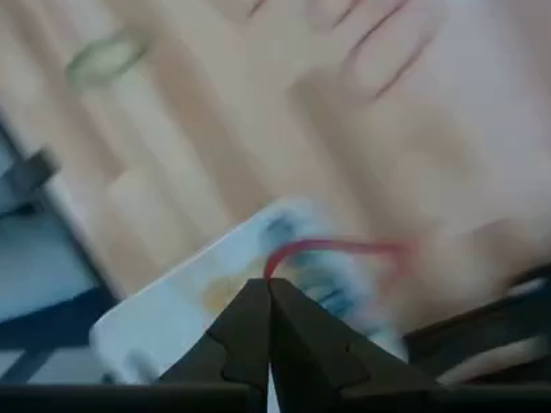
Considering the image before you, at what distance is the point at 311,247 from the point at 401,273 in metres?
0.072

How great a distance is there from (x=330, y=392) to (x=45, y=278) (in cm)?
73.3

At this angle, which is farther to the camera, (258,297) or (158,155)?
(158,155)

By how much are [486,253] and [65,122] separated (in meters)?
0.356

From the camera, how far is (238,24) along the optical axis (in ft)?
1.057

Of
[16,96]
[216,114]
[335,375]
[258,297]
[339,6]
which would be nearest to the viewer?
[335,375]

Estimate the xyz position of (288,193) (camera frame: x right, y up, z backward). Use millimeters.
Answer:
(9, 10, -351)

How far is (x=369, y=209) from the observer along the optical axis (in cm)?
34.3

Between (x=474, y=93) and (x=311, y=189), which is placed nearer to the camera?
(x=474, y=93)

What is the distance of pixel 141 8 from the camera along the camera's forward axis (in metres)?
0.331

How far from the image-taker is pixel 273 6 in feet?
1.032

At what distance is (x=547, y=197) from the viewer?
31.8 cm

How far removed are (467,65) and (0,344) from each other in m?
0.949

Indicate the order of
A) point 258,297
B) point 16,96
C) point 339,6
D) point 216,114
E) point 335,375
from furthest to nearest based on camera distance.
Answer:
point 16,96, point 216,114, point 339,6, point 258,297, point 335,375

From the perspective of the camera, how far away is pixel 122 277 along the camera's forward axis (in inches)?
15.85

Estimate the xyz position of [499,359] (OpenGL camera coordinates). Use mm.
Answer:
(165, -115, -342)

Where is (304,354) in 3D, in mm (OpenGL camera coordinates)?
(5, -24, -73)

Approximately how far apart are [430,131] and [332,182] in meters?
0.076

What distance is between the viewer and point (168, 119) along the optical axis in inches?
13.85

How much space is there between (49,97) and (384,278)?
1.053ft

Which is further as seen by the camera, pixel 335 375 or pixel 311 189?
pixel 311 189

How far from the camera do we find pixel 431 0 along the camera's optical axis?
11.72 inches

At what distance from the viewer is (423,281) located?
1.150ft
